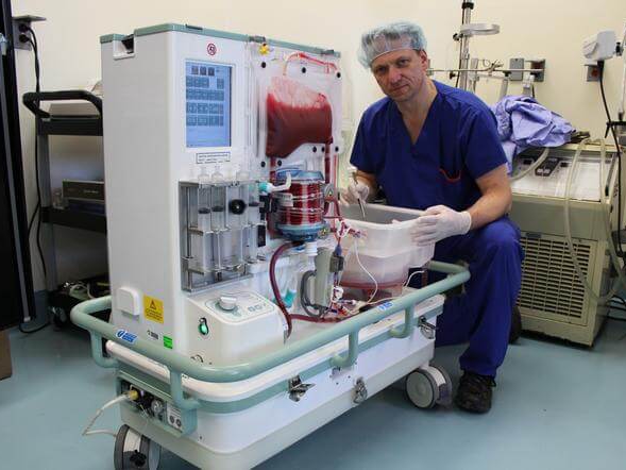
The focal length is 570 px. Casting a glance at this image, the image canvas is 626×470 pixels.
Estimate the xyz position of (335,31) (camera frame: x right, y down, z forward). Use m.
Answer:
(0.14, -1.27, 3.58)

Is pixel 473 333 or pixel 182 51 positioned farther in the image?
pixel 473 333

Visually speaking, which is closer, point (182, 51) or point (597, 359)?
point (182, 51)

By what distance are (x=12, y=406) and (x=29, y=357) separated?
0.35 meters

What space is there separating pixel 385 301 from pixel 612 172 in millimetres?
1311

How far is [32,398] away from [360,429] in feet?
3.40

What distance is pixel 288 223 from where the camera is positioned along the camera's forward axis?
1.37 metres

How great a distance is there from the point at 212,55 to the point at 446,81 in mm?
2508

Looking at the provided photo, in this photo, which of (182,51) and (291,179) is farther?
(291,179)

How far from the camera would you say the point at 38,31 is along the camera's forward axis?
225cm

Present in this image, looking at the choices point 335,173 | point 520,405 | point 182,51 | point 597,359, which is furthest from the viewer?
point 597,359

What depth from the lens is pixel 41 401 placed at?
70.4 inches

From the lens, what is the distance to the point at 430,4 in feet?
11.0

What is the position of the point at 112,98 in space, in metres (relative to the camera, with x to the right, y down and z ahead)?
(-0.44, -0.30, 1.24)

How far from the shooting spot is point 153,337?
126 centimetres

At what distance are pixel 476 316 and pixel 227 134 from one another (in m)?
1.02

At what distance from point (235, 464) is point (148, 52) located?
84 centimetres

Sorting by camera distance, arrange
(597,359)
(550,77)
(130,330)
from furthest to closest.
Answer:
(550,77) → (597,359) → (130,330)

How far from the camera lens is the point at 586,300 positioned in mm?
2276

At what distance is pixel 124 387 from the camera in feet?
4.45

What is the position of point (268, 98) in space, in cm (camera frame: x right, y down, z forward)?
(-10, -31, 130)

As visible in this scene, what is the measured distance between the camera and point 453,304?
2054 millimetres

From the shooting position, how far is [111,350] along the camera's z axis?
53.2 inches
